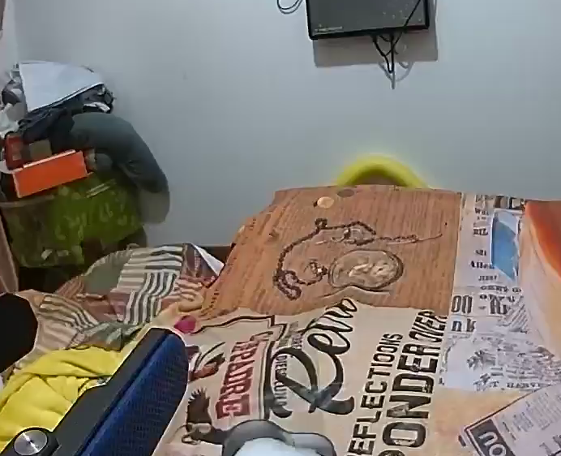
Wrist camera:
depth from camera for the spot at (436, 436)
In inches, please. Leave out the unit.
16.9

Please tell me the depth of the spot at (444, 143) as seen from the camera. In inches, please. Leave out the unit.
63.0

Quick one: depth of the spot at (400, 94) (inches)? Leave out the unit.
62.9

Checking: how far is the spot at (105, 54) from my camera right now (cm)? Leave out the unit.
196.5

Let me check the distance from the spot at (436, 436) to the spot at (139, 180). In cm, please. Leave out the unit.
174.3

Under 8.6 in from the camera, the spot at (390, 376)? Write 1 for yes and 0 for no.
0

